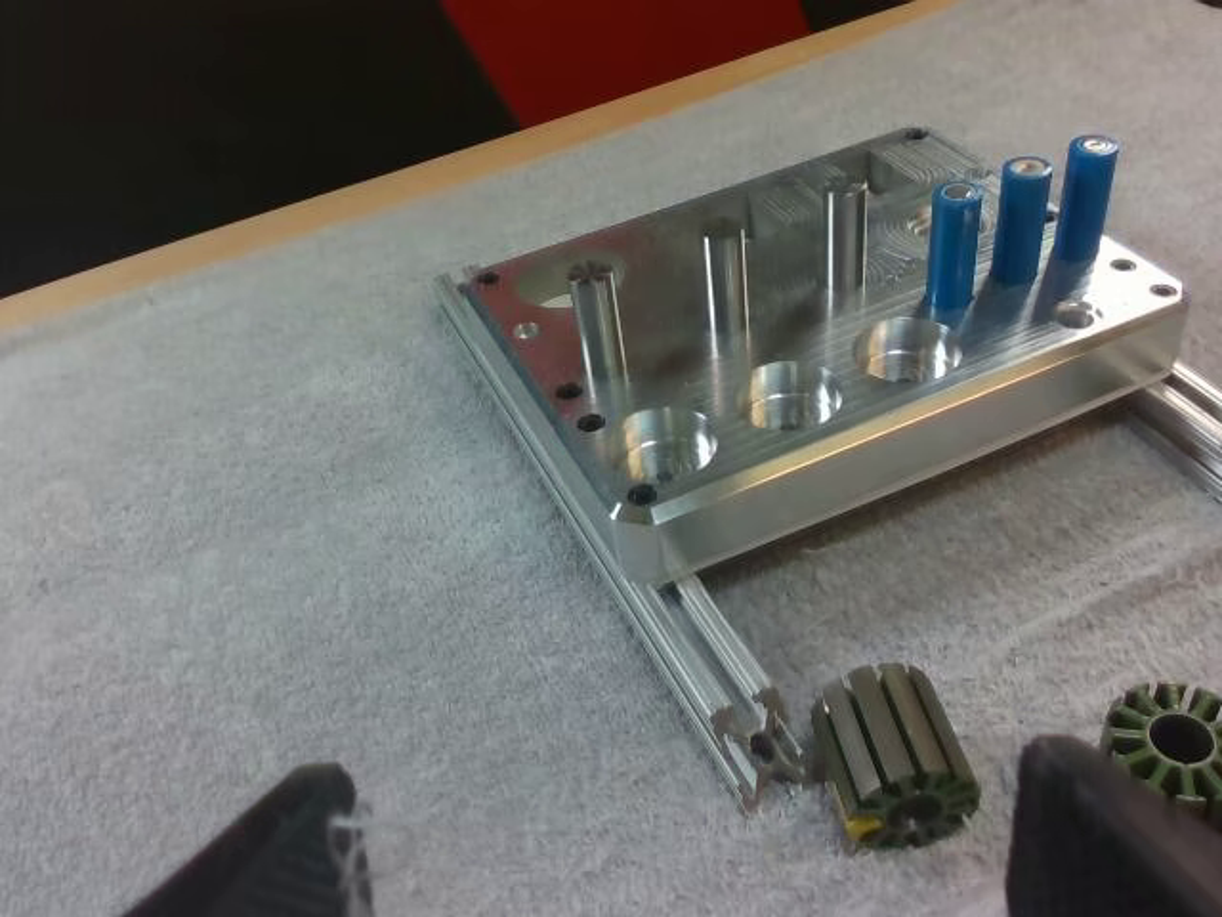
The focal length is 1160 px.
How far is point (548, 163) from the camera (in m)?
0.71
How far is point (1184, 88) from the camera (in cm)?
69.0
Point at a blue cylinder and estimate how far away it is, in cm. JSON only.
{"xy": [1093, 153], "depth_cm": 43.8}
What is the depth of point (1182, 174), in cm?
61.9
